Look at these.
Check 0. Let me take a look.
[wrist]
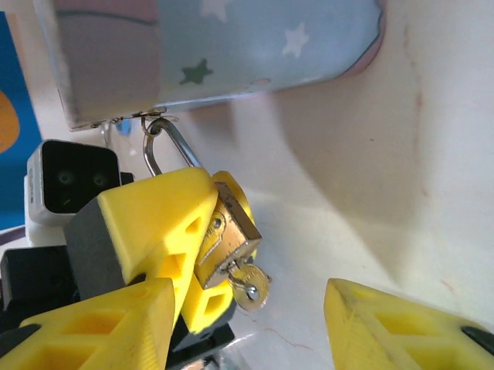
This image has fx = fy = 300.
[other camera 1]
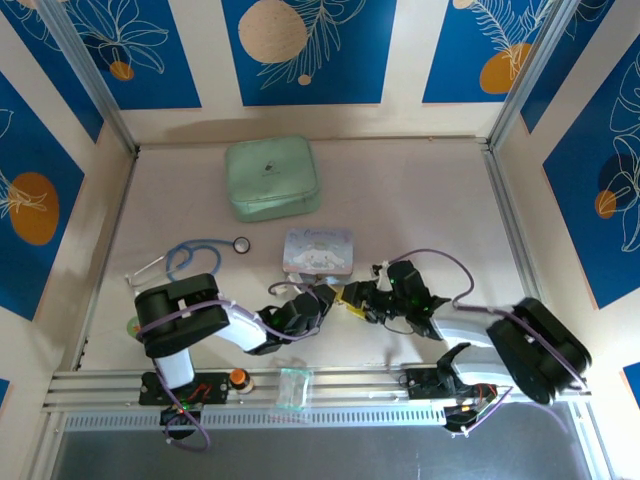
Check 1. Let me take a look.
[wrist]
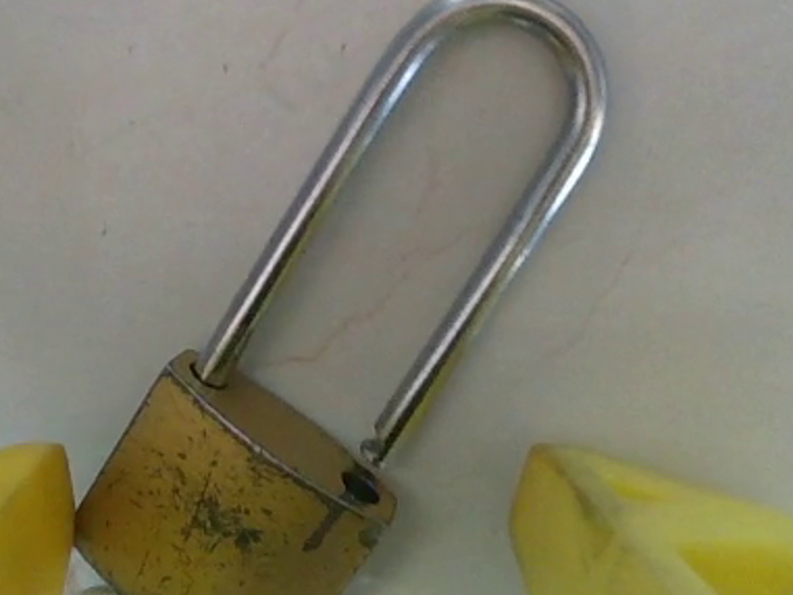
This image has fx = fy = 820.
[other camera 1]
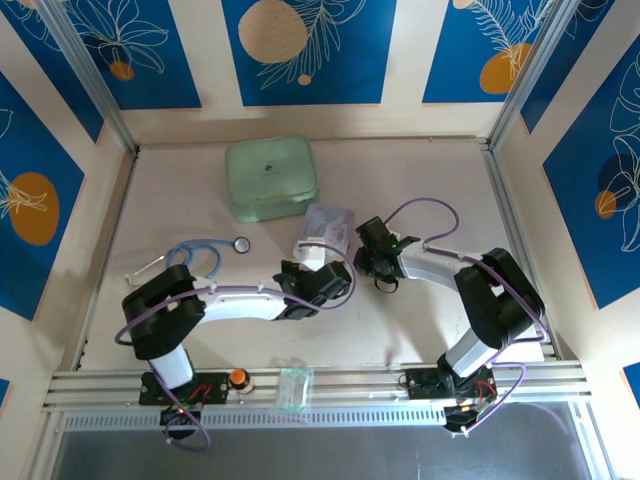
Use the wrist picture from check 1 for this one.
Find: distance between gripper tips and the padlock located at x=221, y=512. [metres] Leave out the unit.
0.011
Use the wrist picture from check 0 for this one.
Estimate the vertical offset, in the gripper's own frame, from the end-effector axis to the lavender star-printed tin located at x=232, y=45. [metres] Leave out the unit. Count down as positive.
-0.070
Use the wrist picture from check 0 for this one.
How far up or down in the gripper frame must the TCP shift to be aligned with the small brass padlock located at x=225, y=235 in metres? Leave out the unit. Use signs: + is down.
-0.013
